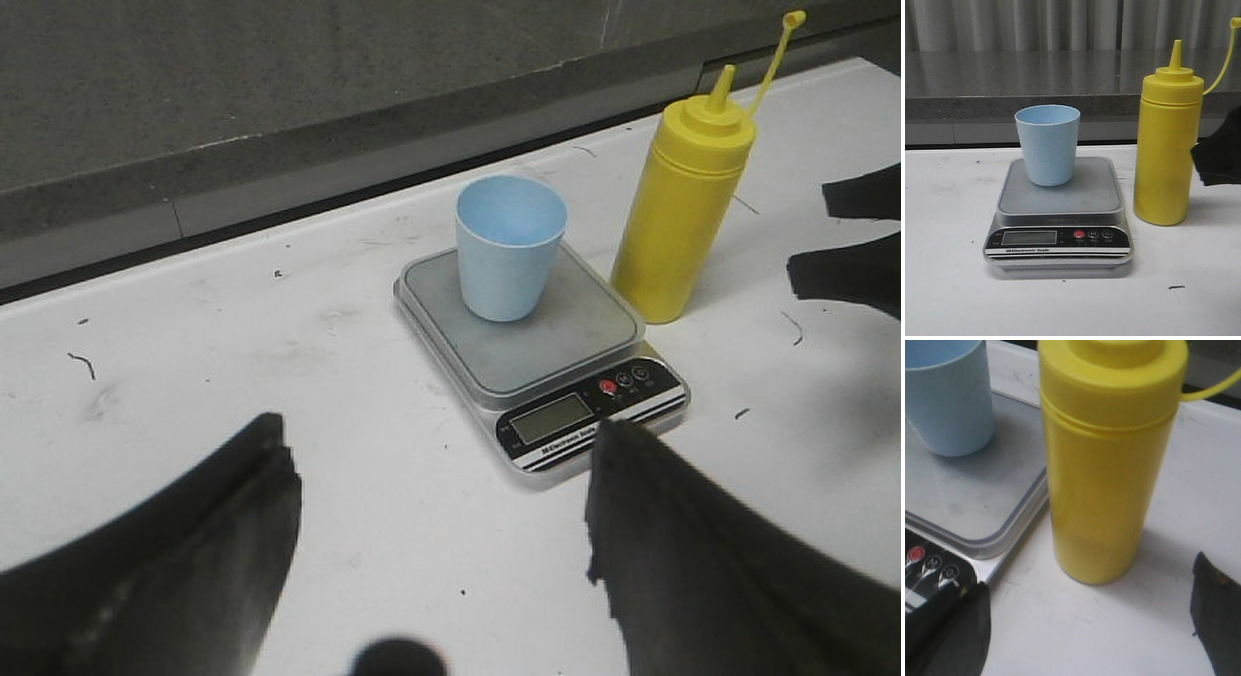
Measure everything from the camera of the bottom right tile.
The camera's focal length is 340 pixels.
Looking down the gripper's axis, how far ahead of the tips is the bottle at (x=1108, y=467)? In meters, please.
0.051 m
